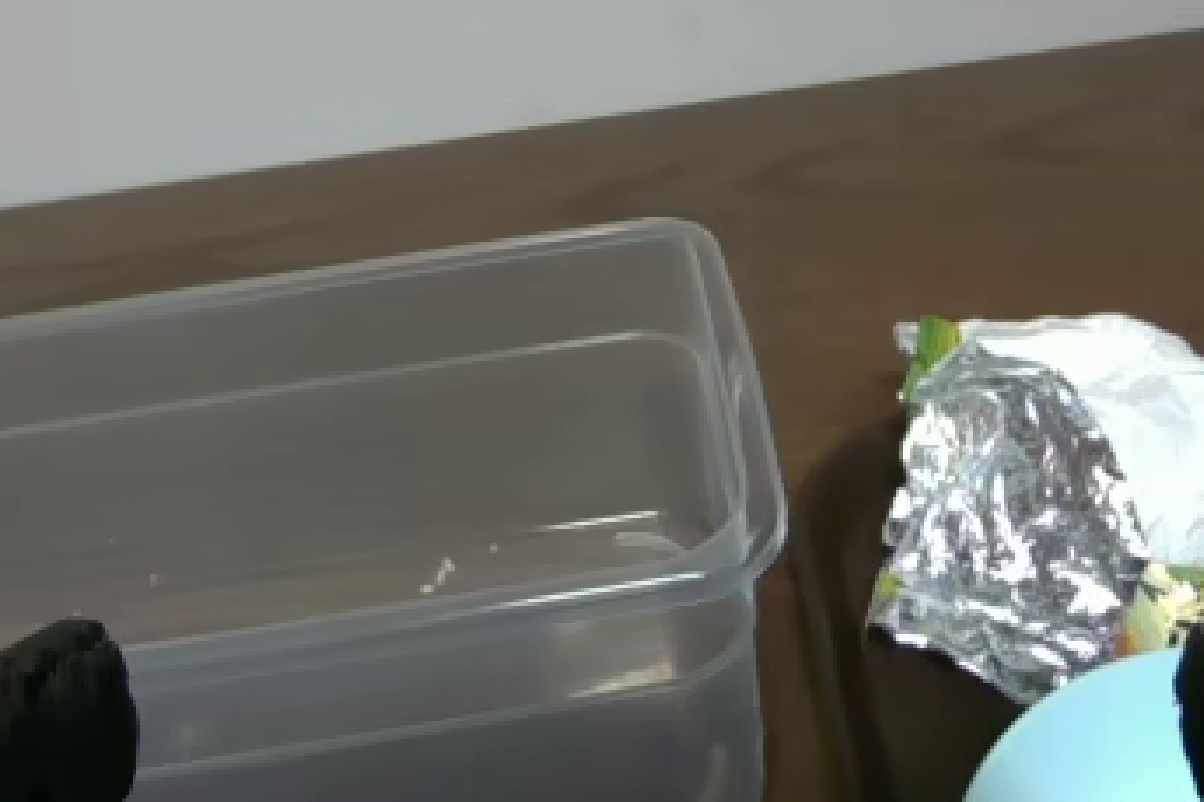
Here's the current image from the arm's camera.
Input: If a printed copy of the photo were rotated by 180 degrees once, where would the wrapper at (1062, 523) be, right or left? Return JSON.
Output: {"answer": "left"}
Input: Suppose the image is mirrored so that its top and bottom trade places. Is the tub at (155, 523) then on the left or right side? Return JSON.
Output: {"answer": "left"}
